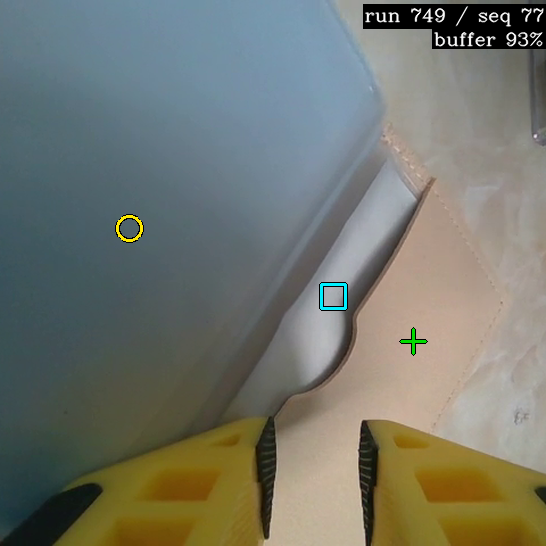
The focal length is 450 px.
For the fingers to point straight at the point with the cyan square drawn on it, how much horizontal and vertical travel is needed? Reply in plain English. Aiming the tool tip at the point with the cyan square drawn on it without moving forward requires 0.1 inches right and 0.8 inches up.
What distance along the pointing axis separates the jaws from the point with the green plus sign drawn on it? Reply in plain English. Only counting the approach direction, the point with the green plus sign drawn on it is forward of the fingertip plane by 1.6 inches.
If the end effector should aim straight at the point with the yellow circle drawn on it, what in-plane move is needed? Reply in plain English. The alignment correction needed for the point with the yellow circle drawn on it in the end effector's frame is 1.2 inches left and 1.8 inches up.
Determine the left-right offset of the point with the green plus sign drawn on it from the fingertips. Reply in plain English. With respect to the gripper tips, the lateral displacement of the point with the green plus sign drawn on it is 1.1 inches right.
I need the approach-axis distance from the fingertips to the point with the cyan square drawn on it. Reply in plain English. The approach depth from the fingertips to the point with the cyan square drawn on it is about 1.0 inches.
